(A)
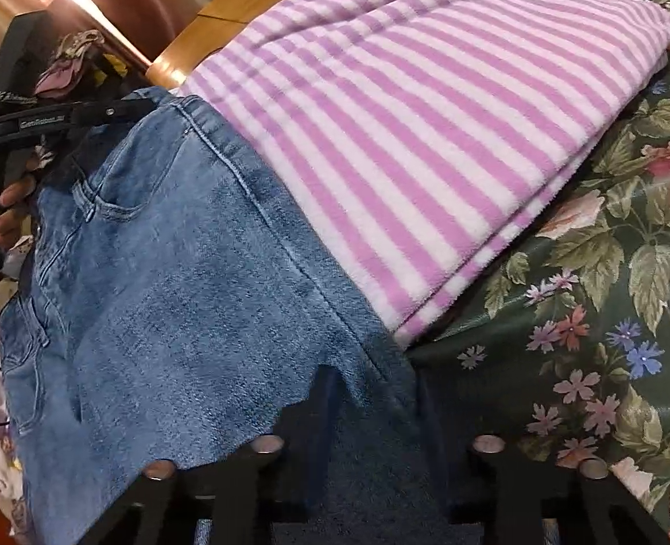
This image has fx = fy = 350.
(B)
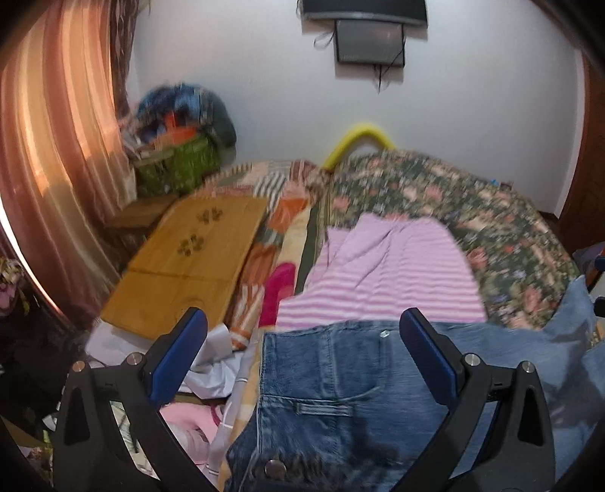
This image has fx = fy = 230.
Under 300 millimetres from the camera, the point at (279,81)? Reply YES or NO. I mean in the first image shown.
YES
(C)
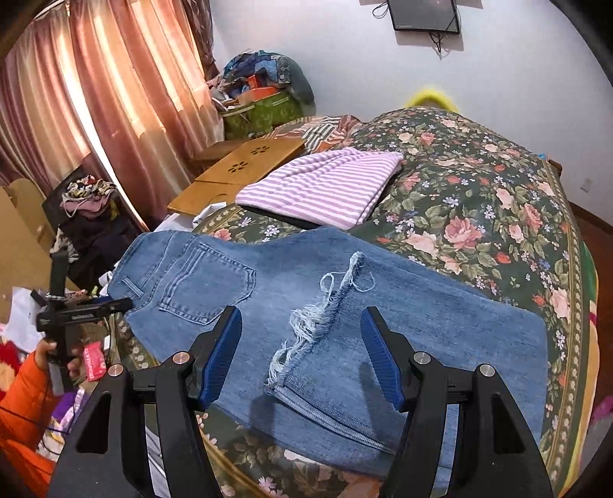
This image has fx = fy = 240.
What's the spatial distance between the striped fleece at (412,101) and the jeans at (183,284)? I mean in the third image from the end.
About 118 millimetres
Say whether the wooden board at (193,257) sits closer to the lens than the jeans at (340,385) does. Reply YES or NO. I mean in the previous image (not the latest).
NO
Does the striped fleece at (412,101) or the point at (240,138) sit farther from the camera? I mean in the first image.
The point at (240,138)
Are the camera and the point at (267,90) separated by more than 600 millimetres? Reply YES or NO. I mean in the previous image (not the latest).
YES
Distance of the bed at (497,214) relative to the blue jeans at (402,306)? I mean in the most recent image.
About 287 millimetres
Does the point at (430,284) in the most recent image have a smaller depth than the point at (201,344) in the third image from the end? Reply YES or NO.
NO
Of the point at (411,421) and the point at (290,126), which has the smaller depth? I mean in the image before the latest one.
The point at (411,421)
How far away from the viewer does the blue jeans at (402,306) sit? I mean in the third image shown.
About 177 millimetres
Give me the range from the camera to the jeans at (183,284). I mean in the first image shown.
About 136 millimetres
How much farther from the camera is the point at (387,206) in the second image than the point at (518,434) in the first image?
436 millimetres
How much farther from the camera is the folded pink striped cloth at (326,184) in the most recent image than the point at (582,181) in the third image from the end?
322 millimetres
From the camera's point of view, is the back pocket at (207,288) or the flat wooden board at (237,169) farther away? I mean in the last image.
The flat wooden board
